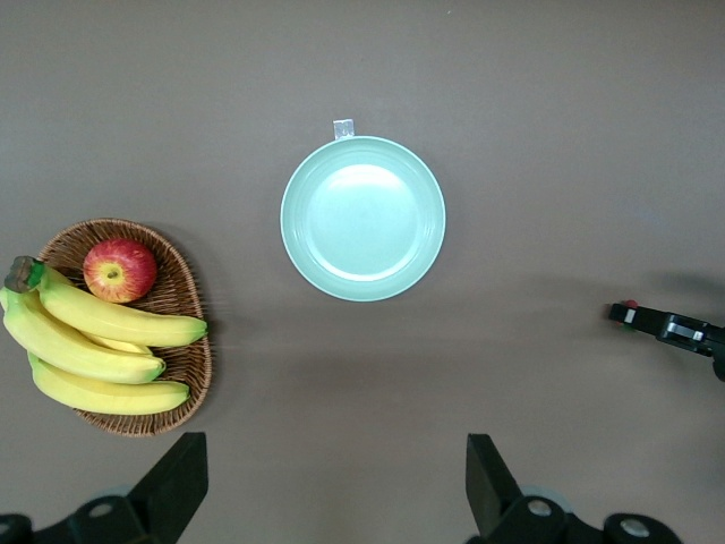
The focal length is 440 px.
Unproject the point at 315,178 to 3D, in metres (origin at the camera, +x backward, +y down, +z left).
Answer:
(-0.531, -0.119, 0.061)

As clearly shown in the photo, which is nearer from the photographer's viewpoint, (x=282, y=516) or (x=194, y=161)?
(x=194, y=161)

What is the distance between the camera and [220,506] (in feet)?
1.984

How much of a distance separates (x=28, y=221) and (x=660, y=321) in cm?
74.1

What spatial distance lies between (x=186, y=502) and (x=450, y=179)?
1.567 feet

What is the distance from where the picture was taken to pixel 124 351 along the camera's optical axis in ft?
1.671

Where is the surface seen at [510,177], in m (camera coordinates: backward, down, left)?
(-0.540, -0.123, -0.178)

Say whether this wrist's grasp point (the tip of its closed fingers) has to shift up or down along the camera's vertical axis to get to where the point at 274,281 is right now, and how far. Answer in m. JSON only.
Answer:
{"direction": "up", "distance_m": 0.056}

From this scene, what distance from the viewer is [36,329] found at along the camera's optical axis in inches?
18.47

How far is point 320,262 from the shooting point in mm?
546

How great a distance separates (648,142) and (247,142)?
490mm

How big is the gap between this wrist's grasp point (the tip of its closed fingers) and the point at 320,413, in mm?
439

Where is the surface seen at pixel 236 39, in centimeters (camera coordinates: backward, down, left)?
(-51.5, -28.1, 15.3)

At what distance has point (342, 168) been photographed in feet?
1.752

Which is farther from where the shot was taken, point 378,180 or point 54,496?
point 54,496

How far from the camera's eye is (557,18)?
51.1cm

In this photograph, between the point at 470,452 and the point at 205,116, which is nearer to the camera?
the point at 470,452

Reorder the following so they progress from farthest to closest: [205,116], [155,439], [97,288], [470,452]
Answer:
[155,439]
[205,116]
[97,288]
[470,452]

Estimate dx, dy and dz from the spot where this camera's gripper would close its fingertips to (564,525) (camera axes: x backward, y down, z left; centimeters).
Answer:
(6.6, -0.6, -5.5)

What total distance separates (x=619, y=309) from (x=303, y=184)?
41.3 centimetres

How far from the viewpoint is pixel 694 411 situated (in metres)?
0.584

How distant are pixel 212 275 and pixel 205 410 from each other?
18.3cm

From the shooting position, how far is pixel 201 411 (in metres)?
0.584

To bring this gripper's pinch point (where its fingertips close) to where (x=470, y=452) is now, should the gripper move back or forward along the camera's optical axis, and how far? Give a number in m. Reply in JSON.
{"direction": "back", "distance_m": 0.020}

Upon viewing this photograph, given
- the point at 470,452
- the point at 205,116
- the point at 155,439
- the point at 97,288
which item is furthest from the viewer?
the point at 155,439

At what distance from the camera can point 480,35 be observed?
1.688 feet

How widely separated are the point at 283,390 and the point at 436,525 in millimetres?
287
